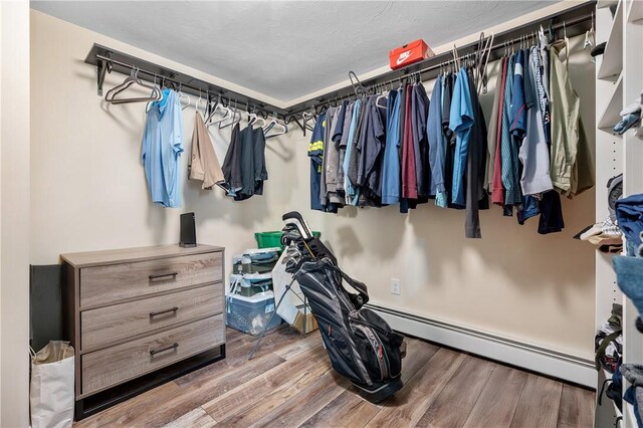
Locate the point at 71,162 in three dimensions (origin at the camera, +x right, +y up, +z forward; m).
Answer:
(-1.54, 0.32, 1.77)

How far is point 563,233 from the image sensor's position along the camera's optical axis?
1667 millimetres

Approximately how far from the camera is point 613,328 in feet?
3.63

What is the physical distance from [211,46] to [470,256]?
236 centimetres

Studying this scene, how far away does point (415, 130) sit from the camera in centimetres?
176

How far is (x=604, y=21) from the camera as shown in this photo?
1.24 meters

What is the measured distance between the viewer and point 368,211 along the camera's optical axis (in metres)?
2.54

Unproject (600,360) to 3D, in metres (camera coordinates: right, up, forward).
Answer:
(1.04, -0.55, 1.08)

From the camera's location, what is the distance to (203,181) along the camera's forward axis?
2.15 meters

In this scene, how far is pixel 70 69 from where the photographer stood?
5.85 feet

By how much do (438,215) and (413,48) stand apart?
1.15 metres

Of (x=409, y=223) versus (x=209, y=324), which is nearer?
(x=209, y=324)

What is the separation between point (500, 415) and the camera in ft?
4.56

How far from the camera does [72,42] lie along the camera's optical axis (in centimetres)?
180

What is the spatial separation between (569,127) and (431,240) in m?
1.08

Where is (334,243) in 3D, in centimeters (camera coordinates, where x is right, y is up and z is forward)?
(12, -29, 279)

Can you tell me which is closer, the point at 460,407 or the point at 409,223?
the point at 460,407

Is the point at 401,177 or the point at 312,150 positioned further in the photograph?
the point at 312,150

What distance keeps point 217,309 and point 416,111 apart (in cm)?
180

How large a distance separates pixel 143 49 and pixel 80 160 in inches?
37.0

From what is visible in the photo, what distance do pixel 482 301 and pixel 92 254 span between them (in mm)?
2492
